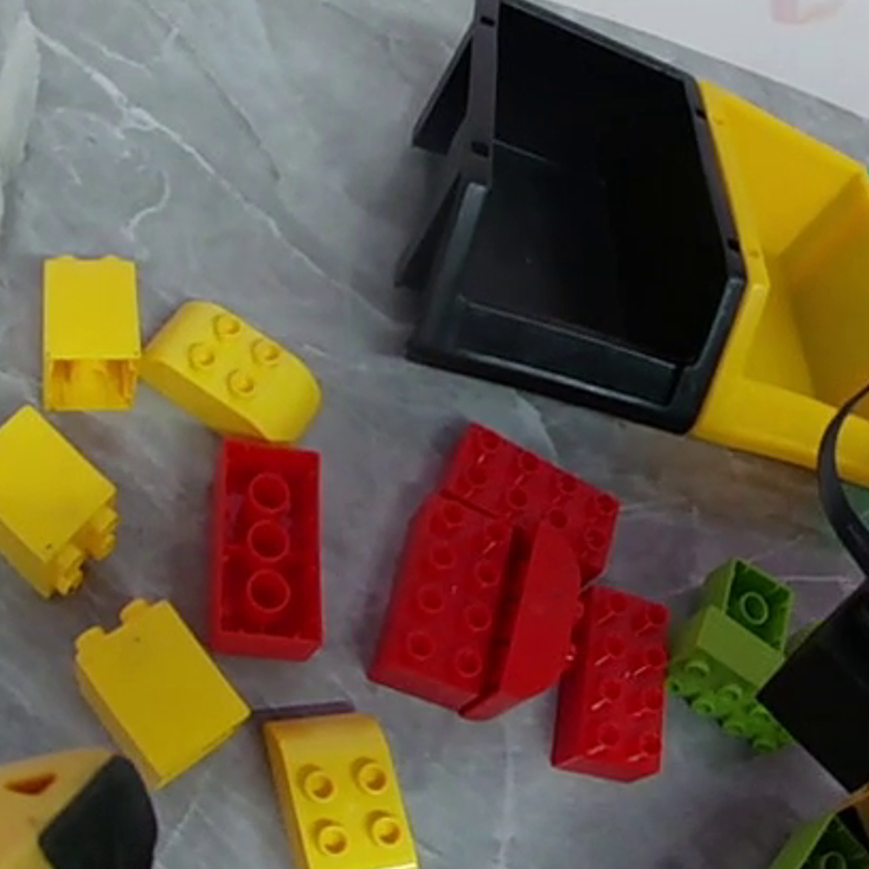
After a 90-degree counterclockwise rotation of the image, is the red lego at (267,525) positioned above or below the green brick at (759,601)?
Below

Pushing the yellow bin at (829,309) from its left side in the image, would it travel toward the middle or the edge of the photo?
The edge

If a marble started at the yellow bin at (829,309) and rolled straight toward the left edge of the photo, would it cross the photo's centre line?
Yes

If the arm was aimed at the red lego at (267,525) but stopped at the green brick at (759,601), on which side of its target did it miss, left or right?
Right

